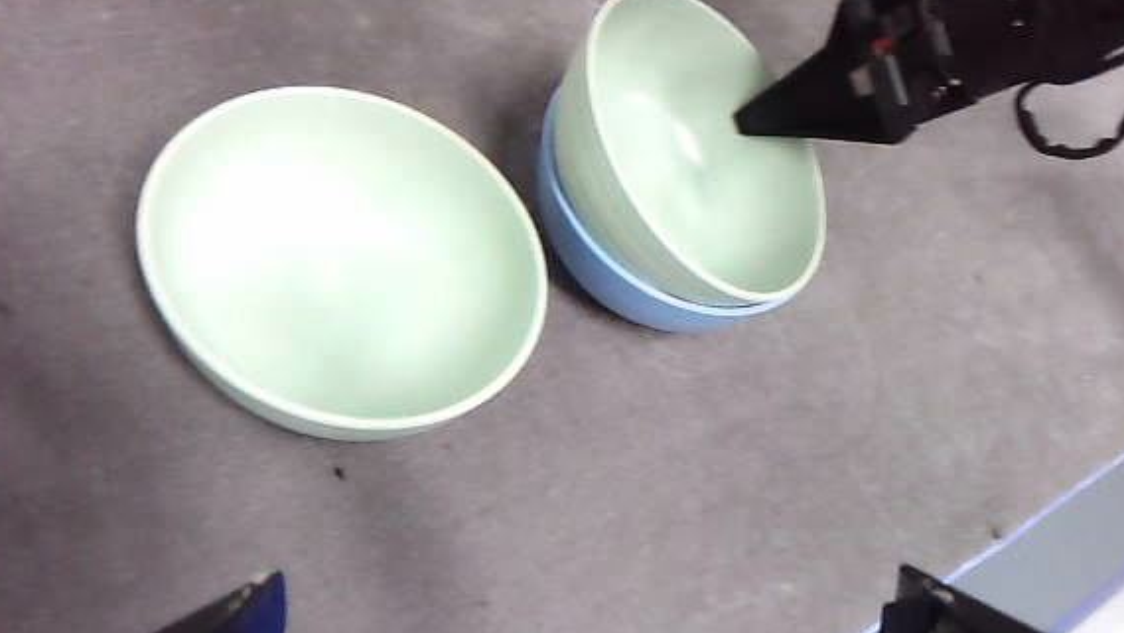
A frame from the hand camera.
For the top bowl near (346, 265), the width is 13.5 cm.
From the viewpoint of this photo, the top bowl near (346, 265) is 36.2 cm away.
